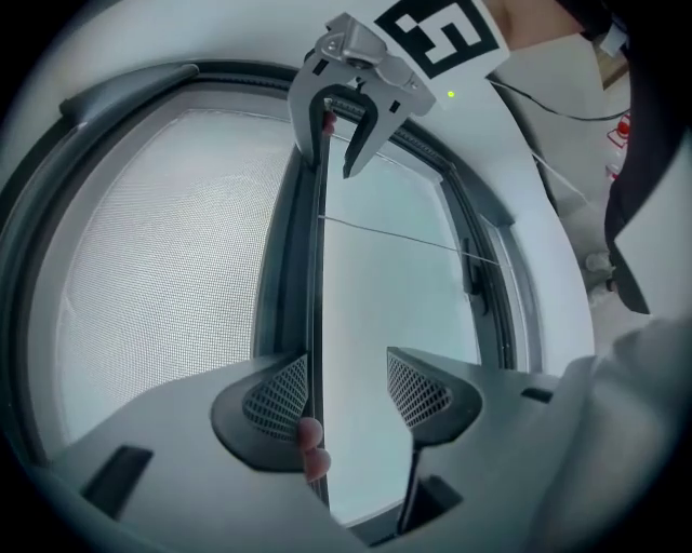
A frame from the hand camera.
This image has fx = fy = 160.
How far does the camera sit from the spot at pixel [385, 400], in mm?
184 millimeters.

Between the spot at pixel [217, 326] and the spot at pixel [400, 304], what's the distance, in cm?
24.4 centimeters.

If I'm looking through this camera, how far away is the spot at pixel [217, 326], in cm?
13.8 centimeters.

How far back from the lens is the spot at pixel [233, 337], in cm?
14.2 centimeters.

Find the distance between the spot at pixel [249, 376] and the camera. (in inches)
2.4 inches.

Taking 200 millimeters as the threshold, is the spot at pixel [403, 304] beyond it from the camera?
Yes.

